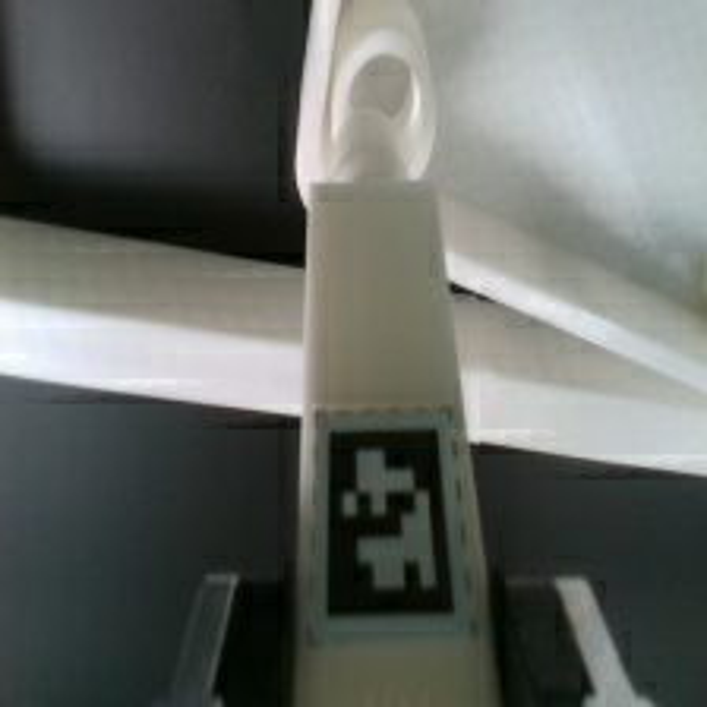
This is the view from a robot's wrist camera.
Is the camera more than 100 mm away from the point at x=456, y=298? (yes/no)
yes

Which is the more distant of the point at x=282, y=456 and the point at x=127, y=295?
the point at x=282, y=456

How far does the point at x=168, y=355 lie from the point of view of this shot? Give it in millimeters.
185 mm

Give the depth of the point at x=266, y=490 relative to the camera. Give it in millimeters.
255 mm

